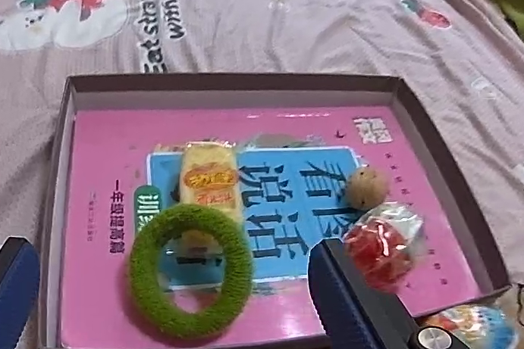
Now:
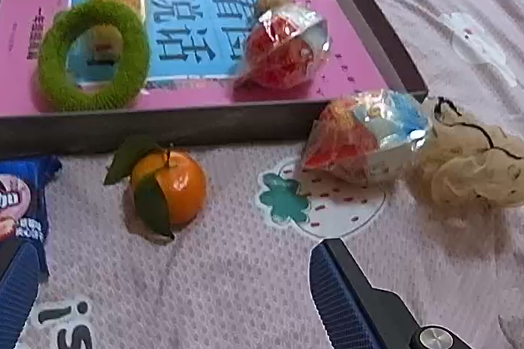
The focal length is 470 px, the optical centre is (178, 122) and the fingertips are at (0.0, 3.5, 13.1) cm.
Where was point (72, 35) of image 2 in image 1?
[164, 240]
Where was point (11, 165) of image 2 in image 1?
out of view
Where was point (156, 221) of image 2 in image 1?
out of view
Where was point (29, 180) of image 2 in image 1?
out of view
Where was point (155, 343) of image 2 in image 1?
out of view
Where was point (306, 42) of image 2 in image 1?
[409, 253]
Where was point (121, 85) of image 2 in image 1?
[225, 311]
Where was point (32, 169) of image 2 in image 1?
out of view
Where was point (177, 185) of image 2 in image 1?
out of view
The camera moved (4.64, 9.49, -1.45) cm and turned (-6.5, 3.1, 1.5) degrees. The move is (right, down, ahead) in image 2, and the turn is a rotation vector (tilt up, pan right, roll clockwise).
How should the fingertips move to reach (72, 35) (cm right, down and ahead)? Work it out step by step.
Match in image 1: (164, 240)
Lens distortion: small
Without the rotation = (164, 240) rotated by (6.5, -3.1, -1.5) degrees = (141, 186)
Disparity in y = 186 - 35 = 151 px
Pixels from centre = 186 - 122 = 64 px
Depth = (focal length × move down - pixels from centre × move ahead) / disparity = (470 × 9.49 - 64 × (-1.45)) / 151 = (4460.3 - (-92.8)) / 151 = 4553.1 / 151 = 30.2 cm
Right of the camera ≈ -7.0 cm
Down from the camera ≈ -5.7 cm
From the fingertips = (right, down, depth) - fingertips = (-7.0, -5.7, 30.2) - (0.0, 3.5, 13.1) = (-7.0, -9.2, 17.1) cm
Between the fingers? no
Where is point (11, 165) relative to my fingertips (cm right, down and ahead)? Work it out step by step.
Match in image 1: out of view, so can't triangulate
Estimated depth ≈ 23.0 cm
Right of the camera ≈ -8.6 cm
Down from the camera ≈ 2.2 cm
From the fingertips = (right, down, depth) - fingertips = (-8.6, 2.2, 23.0) - (0.0, 3.5, 13.1) = (-8.6, -1.3, 9.9) cm
Between the fingers? no
